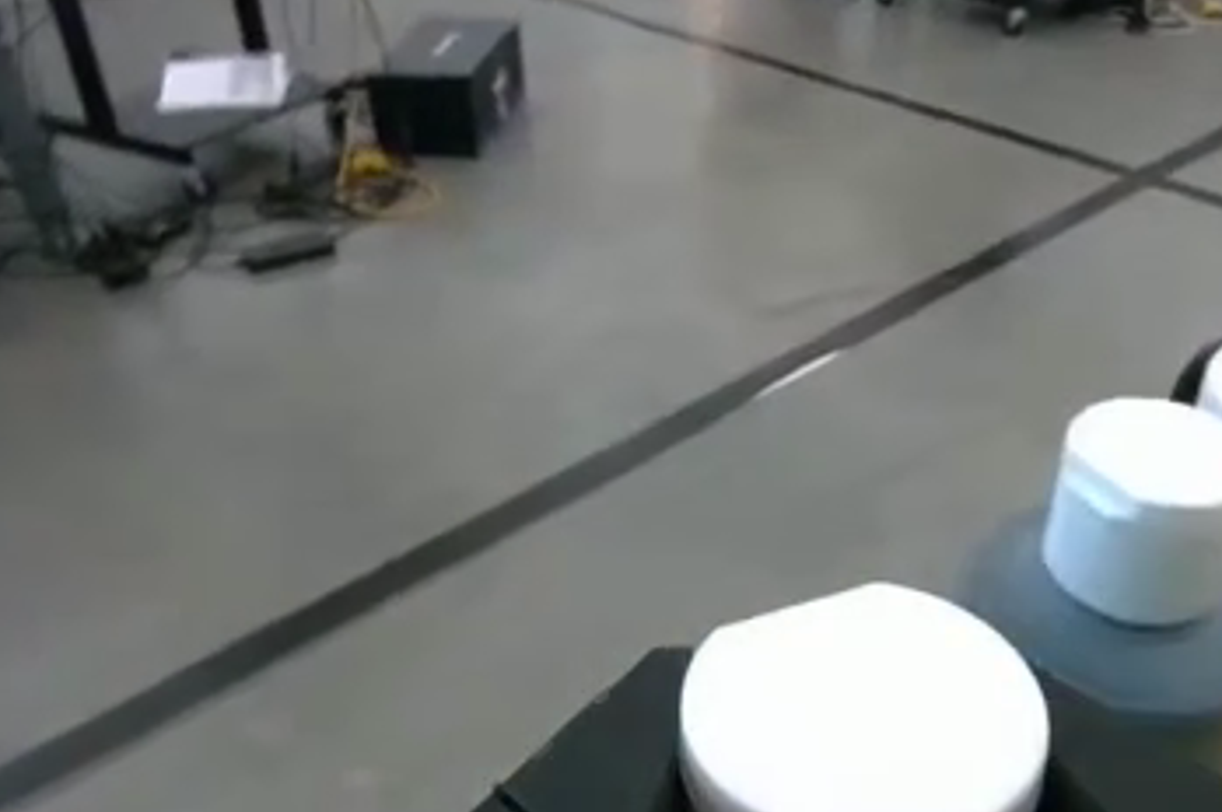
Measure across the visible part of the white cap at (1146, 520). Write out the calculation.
Real size ≈ 3.3 cm
Opposite edges: (1119, 621), (1178, 405)
Size in pixels = √((1178 - 1119)² + (621 - 405)²) = 224 px
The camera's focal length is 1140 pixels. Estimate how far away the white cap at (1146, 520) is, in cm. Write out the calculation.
Distance = focal length × real size / size in pixels = 1140 × 3.3 / 224 = 16.8 cm
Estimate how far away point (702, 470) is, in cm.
183.7
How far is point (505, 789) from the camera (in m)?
0.08
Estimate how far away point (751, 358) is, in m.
2.11
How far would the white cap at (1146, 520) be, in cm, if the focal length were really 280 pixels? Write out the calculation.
Distance = focal length × real size / size in pixels = 280 × 3.3 / 224 = 4.1 cm
